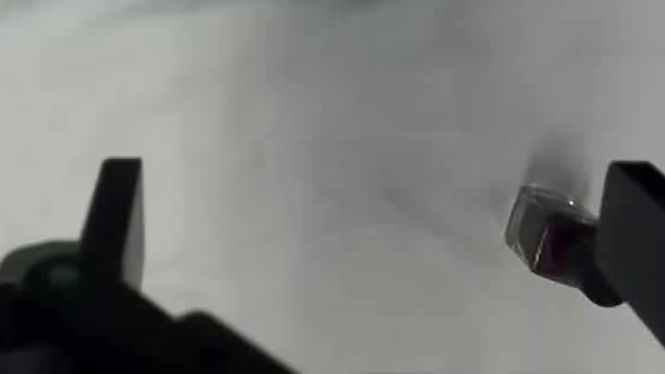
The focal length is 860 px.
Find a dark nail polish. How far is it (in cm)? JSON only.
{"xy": [541, 234], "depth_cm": 34.2}
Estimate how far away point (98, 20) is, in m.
0.39
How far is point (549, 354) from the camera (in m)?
0.38
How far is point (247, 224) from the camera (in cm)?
38.6
